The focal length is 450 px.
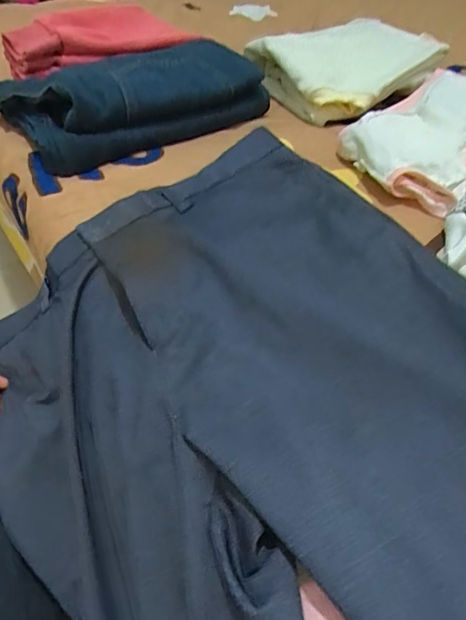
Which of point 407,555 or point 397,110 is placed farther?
point 397,110

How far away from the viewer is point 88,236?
0.45 meters

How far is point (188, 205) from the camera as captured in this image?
47.0 centimetres

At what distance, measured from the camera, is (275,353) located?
353 mm

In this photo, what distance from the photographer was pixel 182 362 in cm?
34.7

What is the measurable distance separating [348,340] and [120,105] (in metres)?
0.38

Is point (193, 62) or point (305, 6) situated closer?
point (193, 62)

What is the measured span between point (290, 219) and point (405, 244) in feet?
0.37

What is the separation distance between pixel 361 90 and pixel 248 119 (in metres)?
0.16

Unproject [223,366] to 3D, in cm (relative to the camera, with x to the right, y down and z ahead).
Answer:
(-0.7, 4.3, 33.9)

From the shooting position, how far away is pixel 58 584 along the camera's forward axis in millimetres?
394

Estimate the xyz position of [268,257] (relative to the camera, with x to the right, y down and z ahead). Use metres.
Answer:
(0.033, -0.048, 0.411)

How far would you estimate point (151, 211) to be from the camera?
46.2cm

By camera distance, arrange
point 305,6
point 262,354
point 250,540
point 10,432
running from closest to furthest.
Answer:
point 250,540 < point 262,354 < point 10,432 < point 305,6

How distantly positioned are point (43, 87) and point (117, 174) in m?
0.13

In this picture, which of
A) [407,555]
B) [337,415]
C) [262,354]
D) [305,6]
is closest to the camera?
[407,555]

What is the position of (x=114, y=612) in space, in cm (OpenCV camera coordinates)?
(-10.2, 26.0, 38.3)

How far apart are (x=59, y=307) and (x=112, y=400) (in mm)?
127

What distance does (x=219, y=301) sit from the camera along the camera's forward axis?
37.6 cm

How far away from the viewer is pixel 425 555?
252 millimetres

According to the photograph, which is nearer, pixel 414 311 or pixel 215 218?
pixel 414 311

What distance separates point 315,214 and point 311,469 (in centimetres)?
26.3

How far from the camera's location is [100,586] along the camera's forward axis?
0.39 meters
